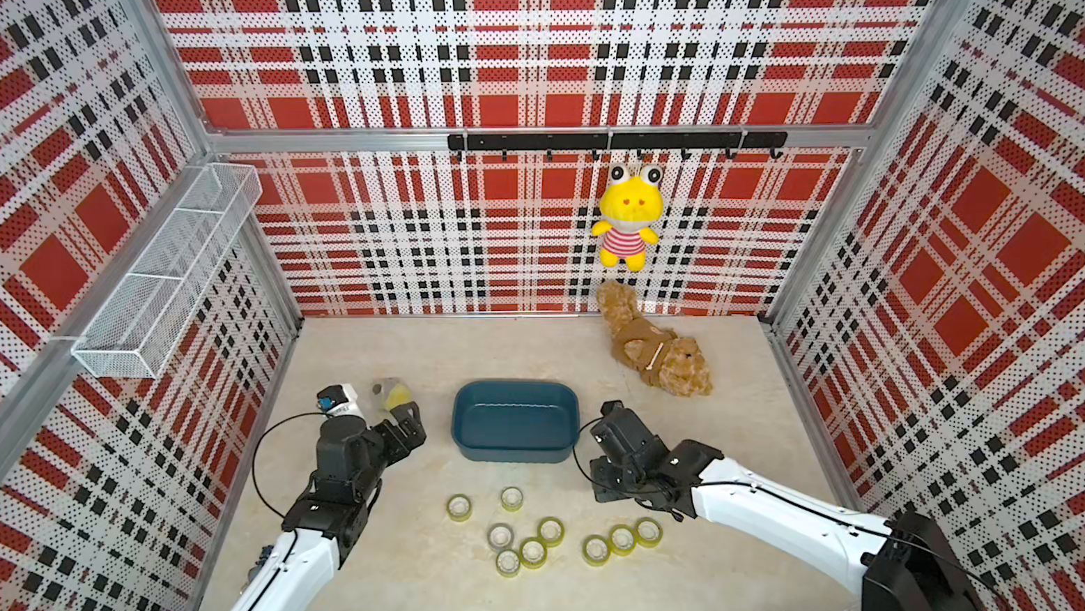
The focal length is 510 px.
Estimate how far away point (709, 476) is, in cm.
57.3
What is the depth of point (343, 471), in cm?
61.9
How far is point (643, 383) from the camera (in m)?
1.107
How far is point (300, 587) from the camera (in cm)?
51.5
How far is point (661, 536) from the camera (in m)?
0.885
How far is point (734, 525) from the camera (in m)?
0.559
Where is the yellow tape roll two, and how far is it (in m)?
(511, 499), 0.939 m
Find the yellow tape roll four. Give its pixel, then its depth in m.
(550, 531), 0.904 m
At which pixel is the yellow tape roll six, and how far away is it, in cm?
(533, 552), 87.9 cm
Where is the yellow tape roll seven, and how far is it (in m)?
(596, 551), 0.877 m
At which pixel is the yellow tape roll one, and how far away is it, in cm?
(458, 508), 92.4 cm
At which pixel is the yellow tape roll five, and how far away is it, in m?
(507, 563), 0.869 m
